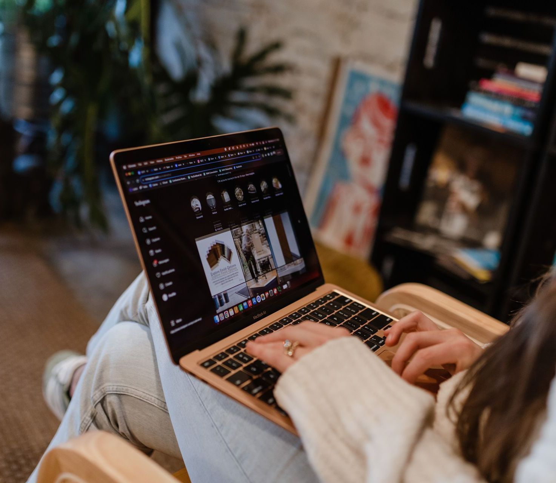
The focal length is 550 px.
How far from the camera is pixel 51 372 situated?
1202mm

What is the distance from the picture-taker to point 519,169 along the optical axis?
5.59 ft

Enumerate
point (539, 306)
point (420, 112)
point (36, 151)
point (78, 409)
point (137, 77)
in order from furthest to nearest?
point (36, 151) → point (137, 77) → point (420, 112) → point (78, 409) → point (539, 306)

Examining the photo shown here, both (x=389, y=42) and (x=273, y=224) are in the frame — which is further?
(x=389, y=42)

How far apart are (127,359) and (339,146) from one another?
177 cm

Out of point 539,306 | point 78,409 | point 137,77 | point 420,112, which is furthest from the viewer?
point 137,77

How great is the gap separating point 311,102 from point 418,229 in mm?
890

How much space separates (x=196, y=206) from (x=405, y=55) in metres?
1.63

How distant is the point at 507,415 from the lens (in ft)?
1.72

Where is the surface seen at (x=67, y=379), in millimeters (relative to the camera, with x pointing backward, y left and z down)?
(-1133, 432, 284)

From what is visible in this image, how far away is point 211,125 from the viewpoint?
226cm

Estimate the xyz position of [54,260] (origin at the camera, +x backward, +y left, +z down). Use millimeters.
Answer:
(-2186, 886, 77)

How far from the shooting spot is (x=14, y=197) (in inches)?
94.7

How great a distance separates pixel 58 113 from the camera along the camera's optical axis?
2045mm

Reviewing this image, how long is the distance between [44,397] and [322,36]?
1.81 metres

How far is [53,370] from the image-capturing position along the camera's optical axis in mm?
1192

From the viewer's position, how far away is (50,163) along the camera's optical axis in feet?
7.02

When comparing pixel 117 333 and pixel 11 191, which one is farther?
pixel 11 191

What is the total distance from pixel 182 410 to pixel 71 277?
1516 millimetres

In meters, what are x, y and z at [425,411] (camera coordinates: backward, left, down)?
(-0.58, -0.15, 0.18)

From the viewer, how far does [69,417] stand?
2.69 ft

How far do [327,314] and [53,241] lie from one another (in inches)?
70.7

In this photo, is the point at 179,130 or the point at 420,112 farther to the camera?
the point at 179,130
